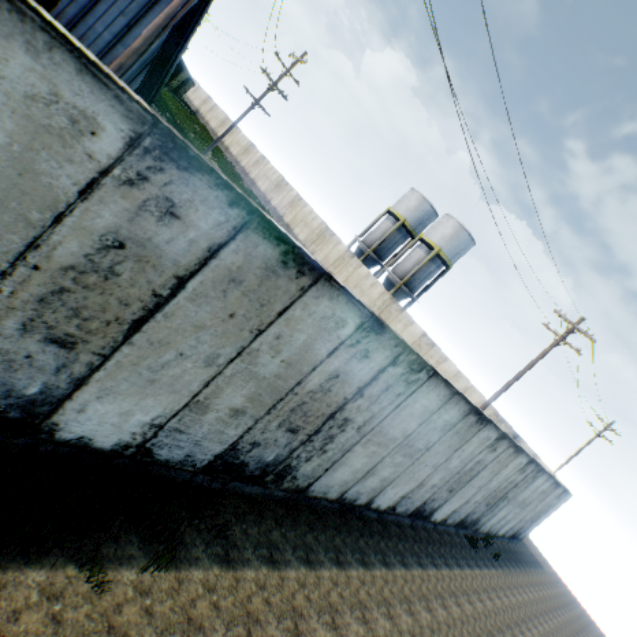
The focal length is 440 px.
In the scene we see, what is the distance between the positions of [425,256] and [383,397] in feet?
111

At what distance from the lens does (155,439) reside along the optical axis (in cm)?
578

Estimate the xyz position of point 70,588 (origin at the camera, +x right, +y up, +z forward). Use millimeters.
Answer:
(-2369, -2570, 4644)

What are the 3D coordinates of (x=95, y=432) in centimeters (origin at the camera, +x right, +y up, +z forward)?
(-251, -126, 527)

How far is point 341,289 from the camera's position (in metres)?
5.48

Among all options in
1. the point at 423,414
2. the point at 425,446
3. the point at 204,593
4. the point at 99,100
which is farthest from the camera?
the point at 425,446

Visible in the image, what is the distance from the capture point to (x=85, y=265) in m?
3.94

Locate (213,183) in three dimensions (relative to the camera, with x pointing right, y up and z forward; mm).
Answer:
(-938, 1229, 3926)

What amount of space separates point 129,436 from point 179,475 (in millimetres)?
1239

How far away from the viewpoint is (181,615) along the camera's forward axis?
536 centimetres

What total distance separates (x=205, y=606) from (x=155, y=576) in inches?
30.0

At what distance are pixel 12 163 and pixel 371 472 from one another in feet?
26.5

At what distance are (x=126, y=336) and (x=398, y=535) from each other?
9830mm

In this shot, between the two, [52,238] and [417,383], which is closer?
[52,238]

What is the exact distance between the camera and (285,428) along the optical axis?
6.89m

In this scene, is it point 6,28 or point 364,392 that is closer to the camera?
point 6,28

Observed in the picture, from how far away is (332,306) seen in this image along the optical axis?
221 inches

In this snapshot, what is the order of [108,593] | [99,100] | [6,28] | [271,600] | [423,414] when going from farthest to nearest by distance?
[423,414] → [271,600] → [108,593] → [99,100] → [6,28]

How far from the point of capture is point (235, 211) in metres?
4.19

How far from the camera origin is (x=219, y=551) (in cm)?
650

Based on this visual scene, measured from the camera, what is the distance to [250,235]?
175 inches

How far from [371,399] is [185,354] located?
3.51 m

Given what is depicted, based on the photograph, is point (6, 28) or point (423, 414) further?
point (423, 414)
